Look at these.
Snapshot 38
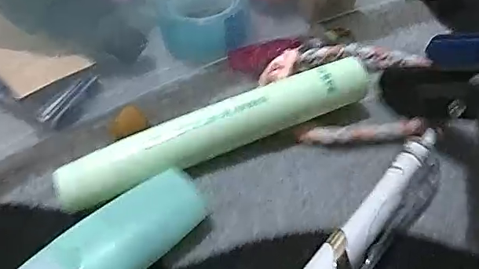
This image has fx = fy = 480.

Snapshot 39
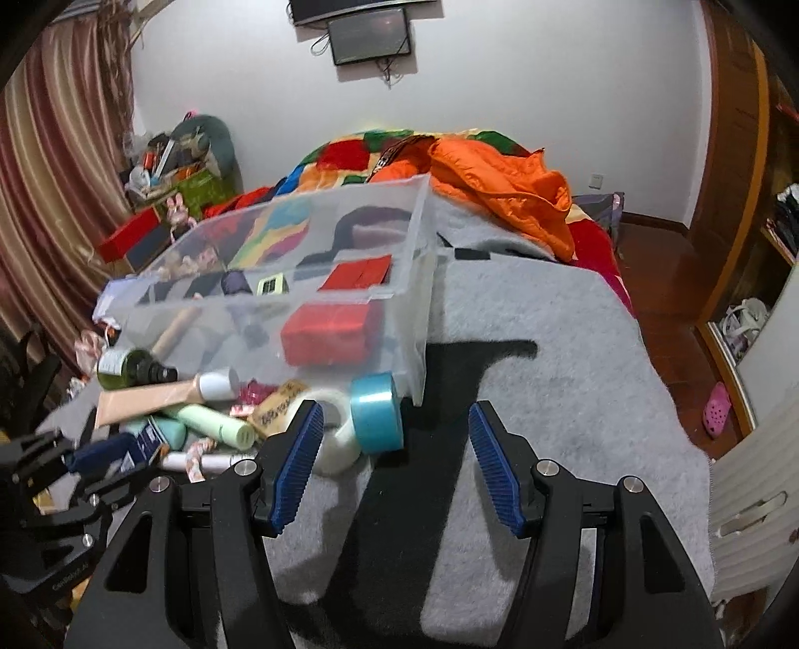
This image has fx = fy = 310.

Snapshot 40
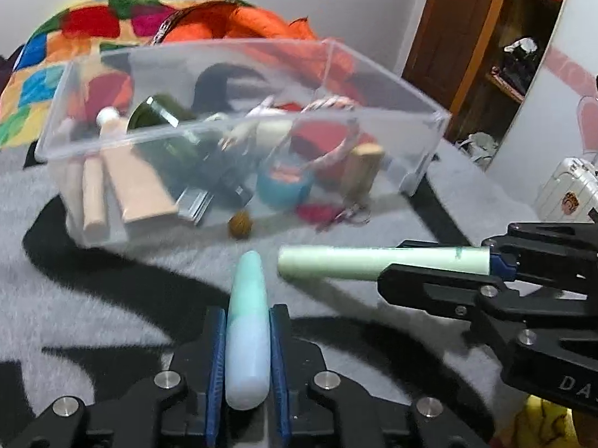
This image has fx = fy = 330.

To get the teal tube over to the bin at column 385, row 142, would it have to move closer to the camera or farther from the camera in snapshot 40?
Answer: farther
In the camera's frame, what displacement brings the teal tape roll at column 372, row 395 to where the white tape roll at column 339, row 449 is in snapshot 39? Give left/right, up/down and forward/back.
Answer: left by 1.5 cm / down by 2.5 cm / back by 0.3 cm
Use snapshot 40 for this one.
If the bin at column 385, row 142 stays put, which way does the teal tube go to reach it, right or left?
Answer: right
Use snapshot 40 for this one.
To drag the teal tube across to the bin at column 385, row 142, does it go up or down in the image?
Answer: up
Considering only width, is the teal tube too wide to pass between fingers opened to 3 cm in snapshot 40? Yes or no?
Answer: no
